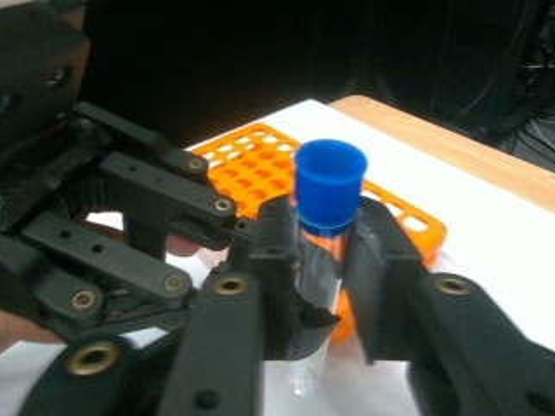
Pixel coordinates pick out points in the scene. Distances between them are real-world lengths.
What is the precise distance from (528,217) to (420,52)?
48.51 inches

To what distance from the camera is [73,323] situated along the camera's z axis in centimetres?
9.3

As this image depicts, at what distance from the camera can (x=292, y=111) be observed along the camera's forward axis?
21.57 inches

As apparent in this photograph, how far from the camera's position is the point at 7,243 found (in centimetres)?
9.8

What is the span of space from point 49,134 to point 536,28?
6.375ft

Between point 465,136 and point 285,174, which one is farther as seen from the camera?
point 465,136

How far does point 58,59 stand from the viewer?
0.12 metres

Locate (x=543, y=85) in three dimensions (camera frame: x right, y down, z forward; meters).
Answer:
(1.150, -0.528, 1.600)

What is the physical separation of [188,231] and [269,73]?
127.9cm

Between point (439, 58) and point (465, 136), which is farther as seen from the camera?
point (465, 136)

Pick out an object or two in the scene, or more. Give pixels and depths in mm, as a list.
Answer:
- blue cap (330, 184): 68 mm

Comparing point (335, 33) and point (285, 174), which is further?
point (335, 33)

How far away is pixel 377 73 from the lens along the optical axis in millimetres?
1493

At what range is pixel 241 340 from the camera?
5.5 cm

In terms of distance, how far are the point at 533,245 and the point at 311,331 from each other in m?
0.31

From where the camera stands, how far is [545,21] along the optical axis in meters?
1.54

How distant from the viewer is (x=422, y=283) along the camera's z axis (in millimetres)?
70

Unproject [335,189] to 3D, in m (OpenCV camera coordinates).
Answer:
(0.011, -0.003, 0.069)
